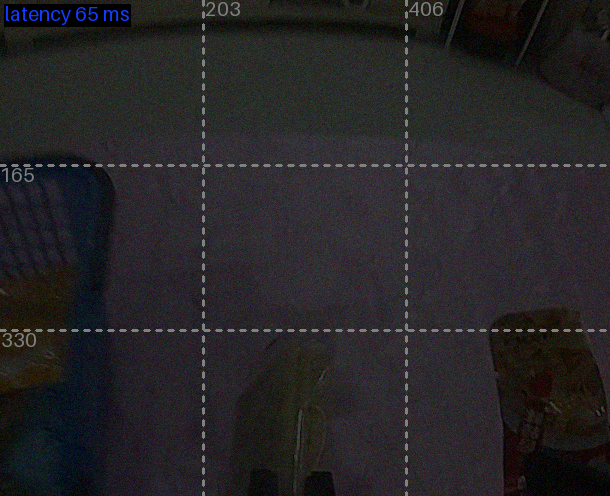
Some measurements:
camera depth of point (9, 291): 27.2 cm
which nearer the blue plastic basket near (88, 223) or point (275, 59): the blue plastic basket near (88, 223)
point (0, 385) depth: 23.2 cm
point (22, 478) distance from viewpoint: 22.2 cm
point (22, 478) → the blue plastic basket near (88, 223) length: 14.0 cm
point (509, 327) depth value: 17.8 cm
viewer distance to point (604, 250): 46.0 cm
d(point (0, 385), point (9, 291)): 6.3 cm
